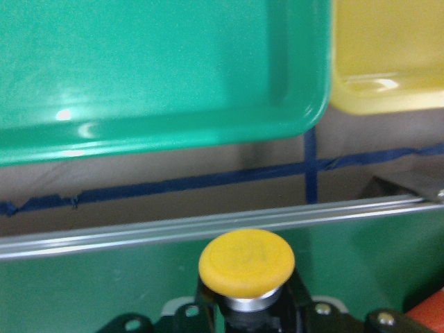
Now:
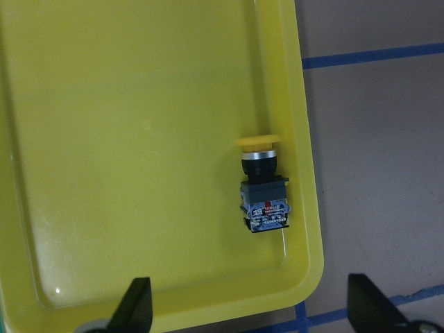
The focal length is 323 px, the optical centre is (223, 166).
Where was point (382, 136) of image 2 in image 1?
out of view
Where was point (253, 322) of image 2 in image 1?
out of view
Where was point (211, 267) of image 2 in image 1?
out of view
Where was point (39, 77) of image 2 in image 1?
out of view
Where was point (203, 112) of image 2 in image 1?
out of view
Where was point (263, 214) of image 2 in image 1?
out of view
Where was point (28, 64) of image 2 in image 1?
out of view
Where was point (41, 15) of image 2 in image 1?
out of view
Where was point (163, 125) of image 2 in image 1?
out of view
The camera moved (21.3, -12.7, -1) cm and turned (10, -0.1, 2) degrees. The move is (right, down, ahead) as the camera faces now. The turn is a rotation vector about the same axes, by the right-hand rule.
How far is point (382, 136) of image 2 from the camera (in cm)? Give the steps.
In image 1: out of view, so can't triangulate
Depth ~ 30.3 cm
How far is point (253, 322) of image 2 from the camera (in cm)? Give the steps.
In image 1: out of view, so can't triangulate
Depth ~ 29.4 cm
